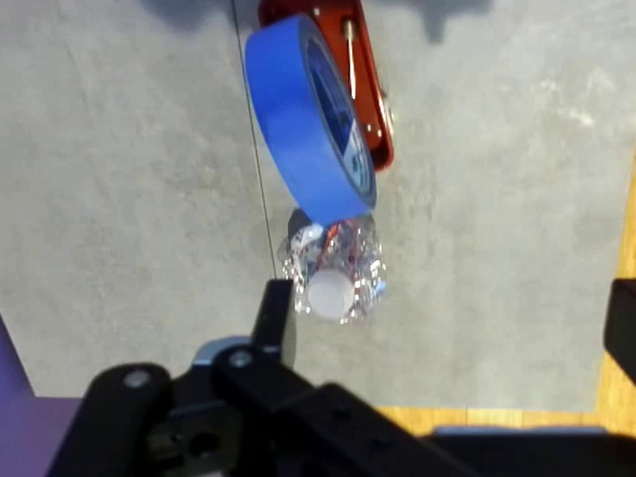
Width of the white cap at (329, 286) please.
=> 28 millimeters
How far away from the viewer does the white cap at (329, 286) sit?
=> 340 millimeters
